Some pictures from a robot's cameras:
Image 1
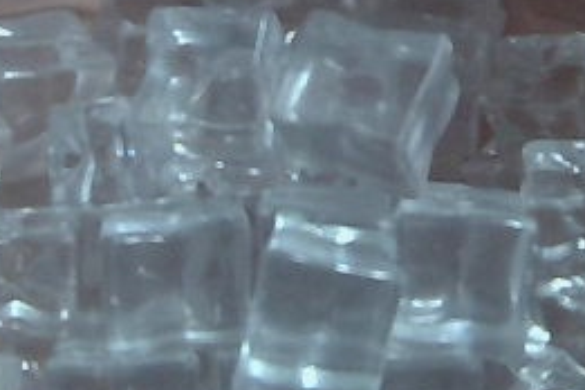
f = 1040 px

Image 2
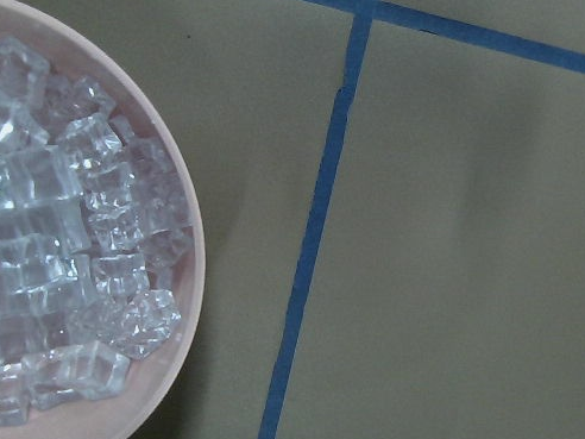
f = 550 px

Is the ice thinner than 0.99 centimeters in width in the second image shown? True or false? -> false
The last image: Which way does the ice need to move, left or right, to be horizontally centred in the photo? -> right
